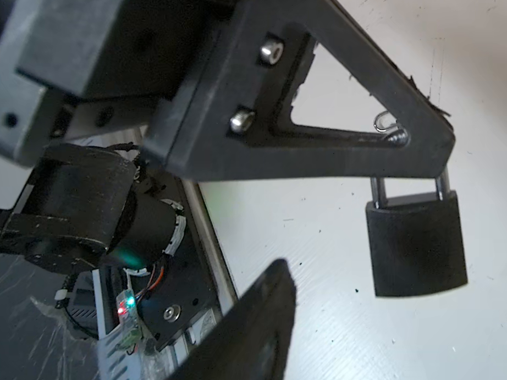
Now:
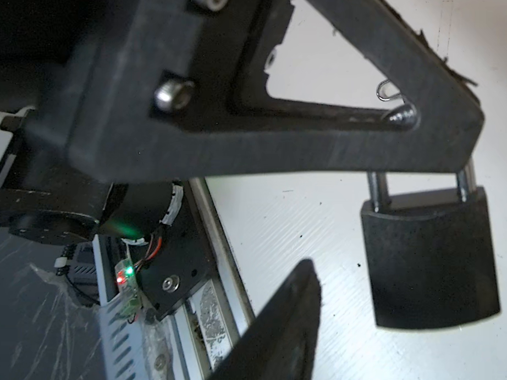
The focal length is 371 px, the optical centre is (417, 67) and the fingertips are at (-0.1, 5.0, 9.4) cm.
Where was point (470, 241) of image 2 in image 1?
[446, 229]
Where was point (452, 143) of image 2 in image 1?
[432, 156]
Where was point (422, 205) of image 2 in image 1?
[411, 203]
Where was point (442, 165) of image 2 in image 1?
[426, 172]
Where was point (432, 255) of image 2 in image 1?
[417, 239]
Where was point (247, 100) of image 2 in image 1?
[281, 126]
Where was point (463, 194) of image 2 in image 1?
[441, 195]
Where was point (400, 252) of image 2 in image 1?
[394, 237]
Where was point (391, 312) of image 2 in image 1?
[386, 282]
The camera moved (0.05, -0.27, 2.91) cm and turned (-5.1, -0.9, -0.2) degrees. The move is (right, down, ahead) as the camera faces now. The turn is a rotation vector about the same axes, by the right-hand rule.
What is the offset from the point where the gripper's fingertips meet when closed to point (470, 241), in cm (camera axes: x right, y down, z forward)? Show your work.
Same point in image 1: (446, 229)
Lens distortion: small
With the camera's turn undone = (446, 229) rotated by (5.1, 0.9, 0.2) degrees = (450, 191)
Disparity in y = 191 - 241 = -50 px
Pixels from centre = 191 - 67 = 124 px
Depth = (focal length * move down - pixels from centre * move ahead) / disparity = (371 * (-0.27) - 124 * 2.91) / (-50) = (-100.17 - 360.84) / (-50) = -461.01 / (-50) = 9.2 cm
Right of the camera ~ 1.3 cm
Down from the camera ~ 4.1 cm
From the fingertips = (right, down, depth) - fingertips = (1.3, 4.1, 9.2) - (-0.1, 5.0, 9.4) = (1.4, -0.9, -0.2) cm
Is that point where the fingertips would close? yes
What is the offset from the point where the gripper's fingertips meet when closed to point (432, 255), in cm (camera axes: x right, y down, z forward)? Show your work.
Same point in image 1: (417, 239)
Lens distortion: small
With the camera's turn undone = (417, 239) rotated by (5.1, 0.9, 0.2) degrees = (422, 200)
Disparity in y = 200 - 255 = -55 px
Pixels from centre = 200 - 67 = 133 px
Depth = (focal length * move down - pixels from centre * move ahead) / disparity = (371 * (-0.27) - 133 * 2.91) / (-55) = (-100.17 - 387.03) / (-55) = -487.2 / (-55) = 8.9 cm
Right of the camera ~ 0.3 cm
Down from the camera ~ 4.2 cm
From the fingertips = (right, down, depth) - fingertips = (0.3, 4.2, 8.9) - (-0.1, 5.0, 9.4) = (0.4, -0.8, -0.5) cm
Is that point where the fingertips would close? maybe
